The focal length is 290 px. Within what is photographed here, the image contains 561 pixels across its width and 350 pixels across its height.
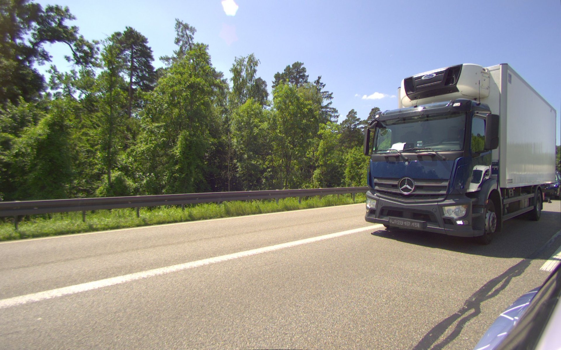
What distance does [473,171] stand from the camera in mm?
5722

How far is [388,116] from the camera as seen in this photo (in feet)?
23.0

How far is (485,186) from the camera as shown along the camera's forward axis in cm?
603

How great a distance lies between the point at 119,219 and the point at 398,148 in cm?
750

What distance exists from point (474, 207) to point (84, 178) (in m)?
36.8

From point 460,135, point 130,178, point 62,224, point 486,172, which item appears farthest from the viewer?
point 130,178

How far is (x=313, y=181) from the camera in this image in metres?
29.0

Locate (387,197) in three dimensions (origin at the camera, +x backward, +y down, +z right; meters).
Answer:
(-6.65, 0.56, 2.53)

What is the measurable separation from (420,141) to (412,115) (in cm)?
61

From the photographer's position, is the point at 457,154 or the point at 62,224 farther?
the point at 62,224

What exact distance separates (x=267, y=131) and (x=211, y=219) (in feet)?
57.7

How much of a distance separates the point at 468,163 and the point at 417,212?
53.7 inches

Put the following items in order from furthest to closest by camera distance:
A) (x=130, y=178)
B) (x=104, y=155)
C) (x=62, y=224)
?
(x=130, y=178)
(x=104, y=155)
(x=62, y=224)

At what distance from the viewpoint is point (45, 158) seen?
53.3ft

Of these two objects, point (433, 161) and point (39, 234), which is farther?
point (39, 234)

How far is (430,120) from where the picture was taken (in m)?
7.34

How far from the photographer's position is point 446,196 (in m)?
5.74

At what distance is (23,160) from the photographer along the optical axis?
15.9 metres

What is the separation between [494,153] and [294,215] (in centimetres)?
576

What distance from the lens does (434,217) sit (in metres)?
5.93

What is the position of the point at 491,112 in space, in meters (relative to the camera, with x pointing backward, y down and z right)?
(-6.67, -1.31, 4.94)

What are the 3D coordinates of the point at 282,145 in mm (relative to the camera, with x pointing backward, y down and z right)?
(-26599, -2357, 581)

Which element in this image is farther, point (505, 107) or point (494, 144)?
point (505, 107)
